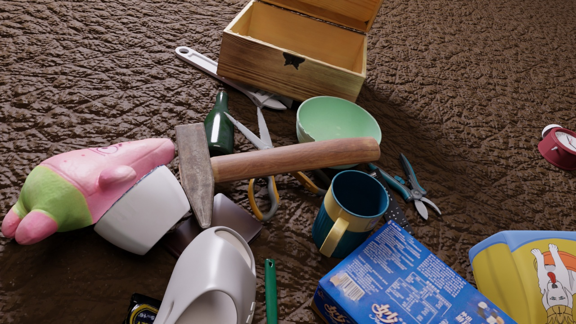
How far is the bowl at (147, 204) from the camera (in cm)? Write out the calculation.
Opposite edges: (175, 176), (109, 242)
Actual span parallel to the image plane ≈ 11.7 cm
Span in pixels = √((175 − 109)² + (242 − 176)²) = 93 px
Focal length ≈ 410 px
Depth = focal length × actual span / span in pixels = 410 × 11.7 / 93 = 51.6 cm
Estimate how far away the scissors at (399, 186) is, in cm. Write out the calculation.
Opposite edges: (369, 163), (427, 218)
Actual span parallel to the image plane ≈ 14.4 cm
Span in pixels = √((427 − 369)² + (218 − 163)²) = 80 px
Depth = focal length × actual span / span in pixels = 410 × 14.4 / 80 = 73.8 cm
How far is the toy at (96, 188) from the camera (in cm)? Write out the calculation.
Opposite edges: (8, 211), (173, 157)
Actual span parallel to the image plane ≈ 22.5 cm
Span in pixels = √((173 − 8)² + (211 − 157)²) = 174 px
Depth = focal length × actual span / span in pixels = 410 × 22.5 / 174 = 53.0 cm
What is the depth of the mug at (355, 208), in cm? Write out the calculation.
Opposite edges: (368, 174), (329, 257)
Actual span parallel to the image plane ≈ 12.9 cm
Span in pixels = √((368 − 329)² + (257 − 174)²) = 92 px
Depth = focal length × actual span / span in pixels = 410 × 12.9 / 92 = 57.5 cm
